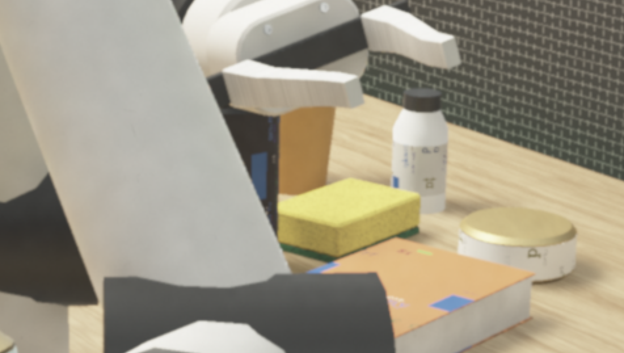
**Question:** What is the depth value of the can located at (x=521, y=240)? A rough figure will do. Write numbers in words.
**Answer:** One hundred thirty-three centimetres.

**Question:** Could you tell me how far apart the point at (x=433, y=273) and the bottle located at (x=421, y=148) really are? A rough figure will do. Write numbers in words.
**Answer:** Twenty-four centimetres.

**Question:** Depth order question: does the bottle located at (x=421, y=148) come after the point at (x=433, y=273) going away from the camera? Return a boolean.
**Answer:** True

